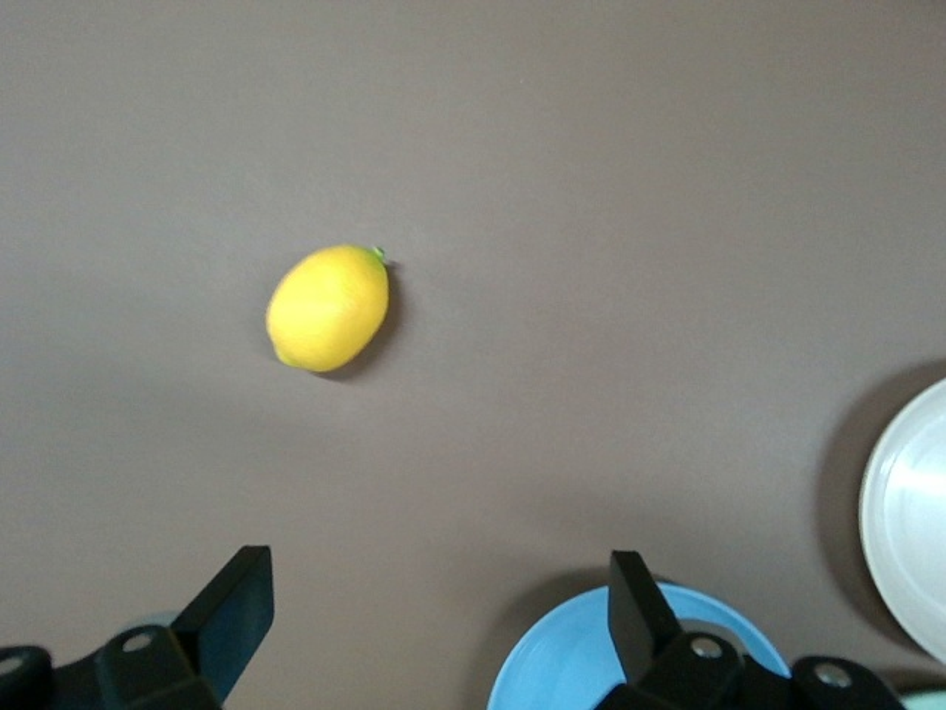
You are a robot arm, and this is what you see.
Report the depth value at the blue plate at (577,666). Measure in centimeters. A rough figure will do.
It's about 37 cm away.
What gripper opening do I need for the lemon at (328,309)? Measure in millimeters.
The lemon at (328,309): about 73 mm.
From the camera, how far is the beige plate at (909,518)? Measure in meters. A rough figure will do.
The camera is 0.36 m from the beige plate at (909,518).
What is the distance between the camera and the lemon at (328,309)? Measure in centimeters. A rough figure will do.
The camera is 34 cm from the lemon at (328,309).
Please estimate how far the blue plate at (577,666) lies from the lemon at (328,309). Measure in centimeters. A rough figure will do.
Straight line: 28 cm.
